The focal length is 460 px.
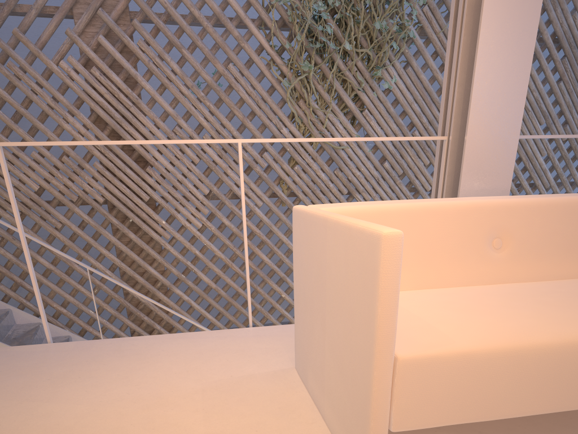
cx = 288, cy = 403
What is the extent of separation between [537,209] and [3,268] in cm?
242

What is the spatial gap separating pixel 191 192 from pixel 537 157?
2.21 m

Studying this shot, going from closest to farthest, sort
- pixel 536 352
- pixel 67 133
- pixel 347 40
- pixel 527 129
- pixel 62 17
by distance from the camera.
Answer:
pixel 536 352, pixel 62 17, pixel 347 40, pixel 527 129, pixel 67 133

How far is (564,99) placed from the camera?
2871mm

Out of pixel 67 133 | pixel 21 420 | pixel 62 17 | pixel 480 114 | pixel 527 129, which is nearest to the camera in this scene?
pixel 21 420

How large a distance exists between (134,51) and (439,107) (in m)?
1.66

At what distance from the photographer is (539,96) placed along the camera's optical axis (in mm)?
2802

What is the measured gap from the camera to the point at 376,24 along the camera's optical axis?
7.65ft

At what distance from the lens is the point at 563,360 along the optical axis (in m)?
0.62

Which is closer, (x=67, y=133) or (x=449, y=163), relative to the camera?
(x=449, y=163)

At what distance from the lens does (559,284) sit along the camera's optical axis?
85 cm

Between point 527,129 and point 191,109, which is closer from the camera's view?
point 191,109

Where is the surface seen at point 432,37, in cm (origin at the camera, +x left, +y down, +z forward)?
(-77, -196, 249)

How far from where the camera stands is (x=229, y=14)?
3.34 meters

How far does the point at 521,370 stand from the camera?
609 mm

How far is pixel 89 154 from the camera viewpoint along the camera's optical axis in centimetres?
230

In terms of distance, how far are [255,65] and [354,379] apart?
3824 mm

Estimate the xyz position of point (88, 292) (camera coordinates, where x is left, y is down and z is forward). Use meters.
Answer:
(1.08, -0.60, 2.51)

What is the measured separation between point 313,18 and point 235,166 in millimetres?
797

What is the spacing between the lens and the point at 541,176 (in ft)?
9.95

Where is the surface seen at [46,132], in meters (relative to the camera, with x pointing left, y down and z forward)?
(1.13, -1.26, 2.17)

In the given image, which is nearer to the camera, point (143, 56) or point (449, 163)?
point (449, 163)

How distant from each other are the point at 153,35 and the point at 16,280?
53.0 inches
